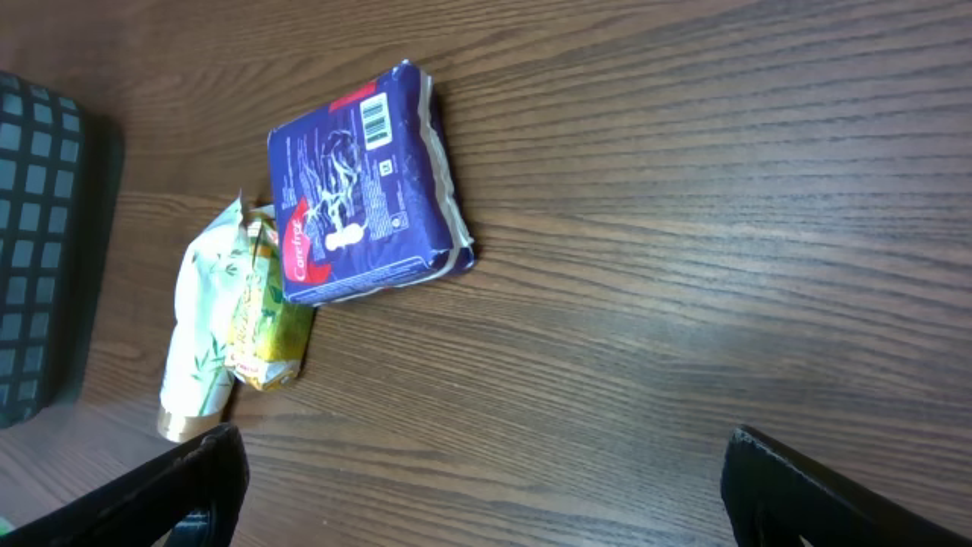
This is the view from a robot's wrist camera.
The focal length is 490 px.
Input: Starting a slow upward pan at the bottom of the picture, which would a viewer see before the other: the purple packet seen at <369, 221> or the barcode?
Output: the purple packet
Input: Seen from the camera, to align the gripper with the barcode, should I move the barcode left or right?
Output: right
